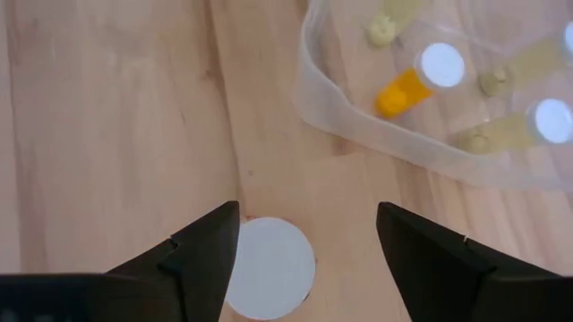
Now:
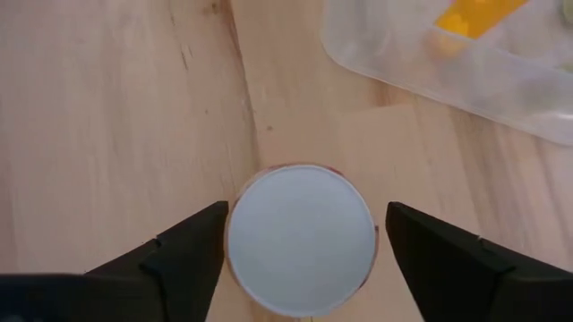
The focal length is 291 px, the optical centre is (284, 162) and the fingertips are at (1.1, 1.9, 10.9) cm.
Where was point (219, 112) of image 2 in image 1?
[211, 159]
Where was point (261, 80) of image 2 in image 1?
[245, 133]
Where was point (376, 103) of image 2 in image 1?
[335, 152]
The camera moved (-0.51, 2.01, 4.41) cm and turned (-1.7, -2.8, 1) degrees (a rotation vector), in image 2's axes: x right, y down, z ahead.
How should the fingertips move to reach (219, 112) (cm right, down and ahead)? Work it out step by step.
Match in image 1: (211, 159)
Lens distortion: small
Corrected for the turn = (211, 159) rotated by (1.7, 2.8, -1) degrees = (226, 152)
Parallax in y = 152 − 112 = 40 px
Pixels from centre = 152 − 162 = -10 px
Depth = (focal length × move down − pixels from centre × move ahead) ÷ parallax = (291 × 2.01 − (-10) × 4.41) ÷ 40 = (584.91 − (-44.1)) ÷ 40 = 629.01 ÷ 40 = 15.7 cm
Right of the camera = (x − centre x) × depth ÷ focal length = (219 − 284) × 15.7 ÷ 291 = -3.5 cm
Down from the camera = (y − centre y) × depth ÷ focal length = (112 − 162) × 15.7 ÷ 291 = -2.7 cm
Offset = (right, down, depth) − fingertips = (-3.5, -2.7, 15.7) − (1.1, 1.9, 10.9) = (-4.6, -4.6, 4.8) cm
Would the fingertips close on that exact spot? no
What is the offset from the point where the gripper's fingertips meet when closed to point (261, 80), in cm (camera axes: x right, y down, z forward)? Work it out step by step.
Match in image 1: (245, 133)
Lens distortion: small
Corrected for the turn = (245, 133) rotated by (1.7, 2.8, -1) degrees = (259, 125)
Parallax in y = 125 − 80 = 45 px
Pixels from centre = 125 − 162 = -37 px
Depth = (focal length × move down − pixels from centre × move ahead) ÷ parallax = (291 × 2.01 − (-37) × 4.41) ÷ 45 = (584.91 − (-163.17)) ÷ 45 = 748.08 ÷ 45 = 16.6 cm
Right of the camera = (x − centre x) × depth ÷ focal length = (261 − 284) × 16.6 ÷ 291 = -1.3 cm
Down from the camera = (y − centre y) × depth ÷ focal length = (80 − 162) × 16.6 ÷ 291 = -4.7 cm
Offset = (right, down, depth) − fingertips = (-1.3, -4.7, 16.6) − (1.1, 1.9, 10.9) = (-2.4, -6.6, 5.7) cm
Would the fingertips close on that exact spot? no
